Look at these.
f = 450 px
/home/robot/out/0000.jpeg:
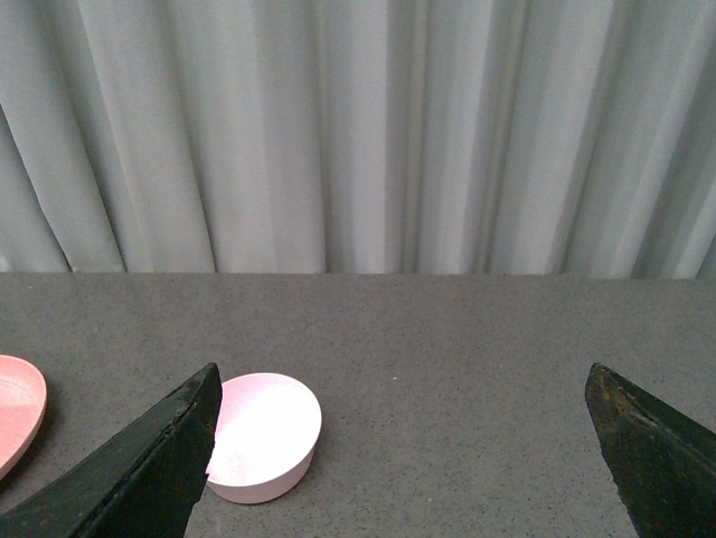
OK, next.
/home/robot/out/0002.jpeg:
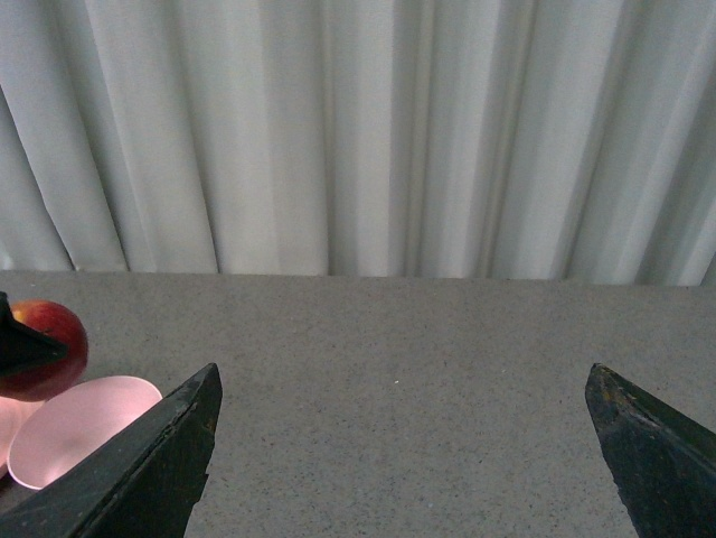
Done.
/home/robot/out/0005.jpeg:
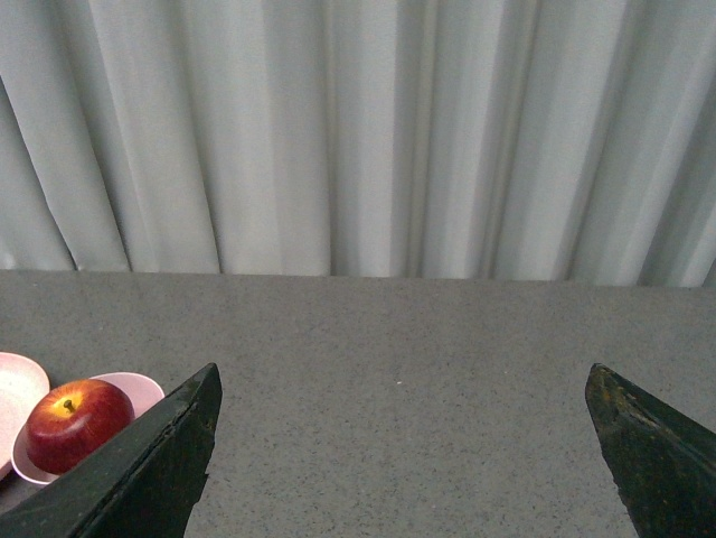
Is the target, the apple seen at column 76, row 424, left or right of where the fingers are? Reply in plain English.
Measured against the claw, the apple seen at column 76, row 424 lies left.

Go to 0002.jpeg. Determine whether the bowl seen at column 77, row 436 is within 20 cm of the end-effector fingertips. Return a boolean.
False

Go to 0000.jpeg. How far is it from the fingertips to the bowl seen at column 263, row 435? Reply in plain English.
The bowl seen at column 263, row 435 is located 37.6 cm from the end effector's fingertips.

